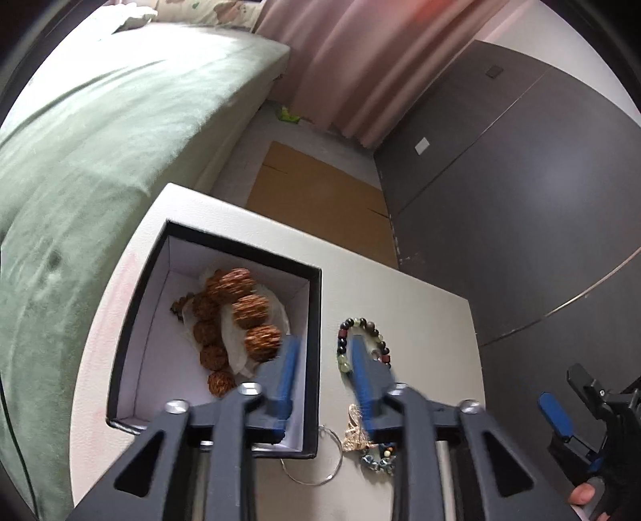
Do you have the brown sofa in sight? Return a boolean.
False
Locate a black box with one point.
(x=176, y=280)
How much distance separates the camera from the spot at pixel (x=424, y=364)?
About 9.5 in.
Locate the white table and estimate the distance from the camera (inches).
(x=420, y=305), 11.2 in
